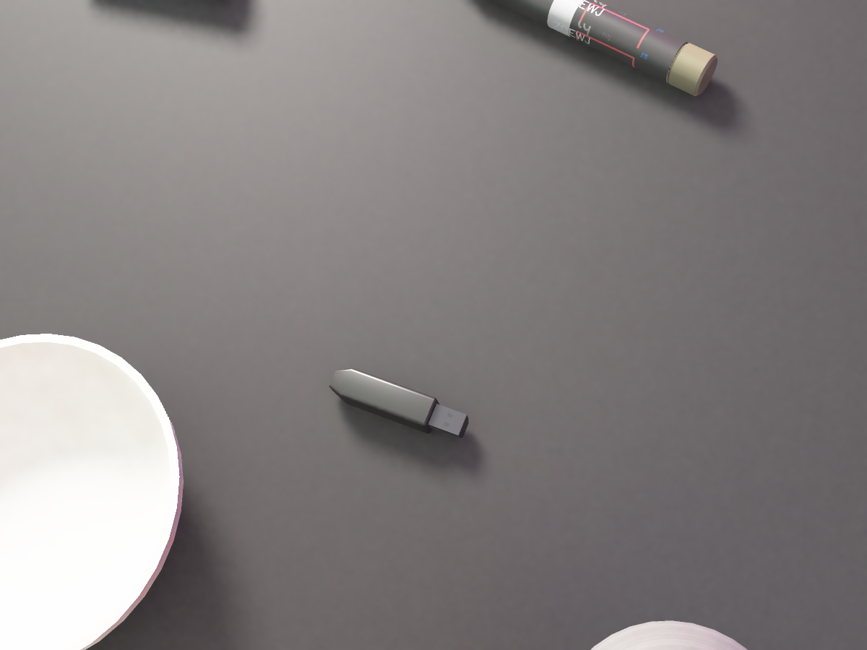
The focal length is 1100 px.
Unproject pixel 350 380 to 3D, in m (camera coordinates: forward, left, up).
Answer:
(0.393, 0.030, -0.020)

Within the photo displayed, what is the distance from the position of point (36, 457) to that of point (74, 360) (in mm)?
43

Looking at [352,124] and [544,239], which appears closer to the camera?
[544,239]

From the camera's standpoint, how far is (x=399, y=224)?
42.5cm

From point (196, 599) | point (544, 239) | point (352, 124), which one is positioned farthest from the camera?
point (352, 124)

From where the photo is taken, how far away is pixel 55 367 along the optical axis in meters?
0.403

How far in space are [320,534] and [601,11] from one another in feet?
0.736

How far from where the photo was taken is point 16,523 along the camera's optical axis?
15.83 inches

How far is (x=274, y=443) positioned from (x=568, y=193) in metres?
0.144

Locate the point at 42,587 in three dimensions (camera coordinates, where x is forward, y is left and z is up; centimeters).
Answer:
(39.2, 13.9, -9.3)

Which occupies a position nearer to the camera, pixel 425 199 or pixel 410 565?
pixel 410 565

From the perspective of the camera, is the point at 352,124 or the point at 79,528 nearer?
the point at 79,528

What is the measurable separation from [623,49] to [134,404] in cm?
22.6

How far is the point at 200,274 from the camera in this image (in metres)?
0.431

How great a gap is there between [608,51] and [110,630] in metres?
0.277

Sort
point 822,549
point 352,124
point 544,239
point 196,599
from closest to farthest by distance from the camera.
1. point 822,549
2. point 196,599
3. point 544,239
4. point 352,124

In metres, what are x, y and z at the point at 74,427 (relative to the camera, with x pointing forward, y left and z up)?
(0.411, 0.134, -0.038)

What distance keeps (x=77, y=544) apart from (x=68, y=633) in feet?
0.112

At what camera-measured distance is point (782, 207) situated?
0.404 meters

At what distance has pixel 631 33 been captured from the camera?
42.0 centimetres

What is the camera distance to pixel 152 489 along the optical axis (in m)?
0.395

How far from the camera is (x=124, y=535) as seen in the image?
15.53 inches

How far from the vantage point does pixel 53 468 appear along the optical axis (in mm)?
407
